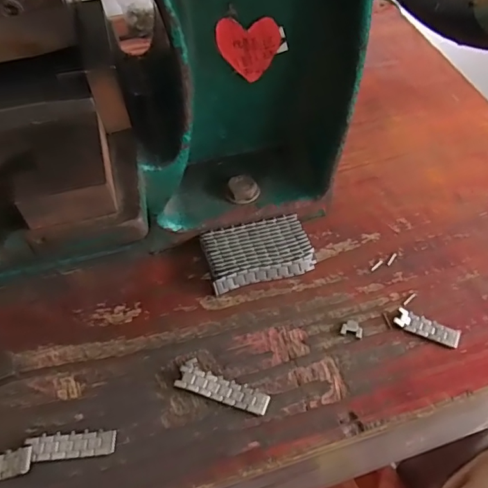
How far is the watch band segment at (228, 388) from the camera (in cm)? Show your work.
Opposite edges: (179, 369), (270, 401)
Actual size ~ 5.4 cm
Size in pixels = sqrt((270 - 179)**2 + (401 - 369)**2) = 96 px
Focal length ~ 490 px
Distance from the camera = focal length * actual size / size in pixels = 490 * 5.4 / 96 = 27.6 cm
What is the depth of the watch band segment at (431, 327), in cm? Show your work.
Opposite edges: (394, 316), (459, 342)
Actual size ~ 4.2 cm
Size in pixels = sqrt((459 - 394)**2 + (342 - 316)**2) = 70 px
Distance from the camera = focal length * actual size / size in pixels = 490 * 4.2 / 70 = 29.4 cm
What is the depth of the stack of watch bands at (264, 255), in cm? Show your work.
Opposite edges: (208, 265), (309, 240)
Actual size ~ 7.0 cm
Size in pixels = sqrt((309 - 208)**2 + (265 - 240)**2) = 104 px
Distance from the camera = focal length * actual size / size in pixels = 490 * 7.0 / 104 = 33.0 cm
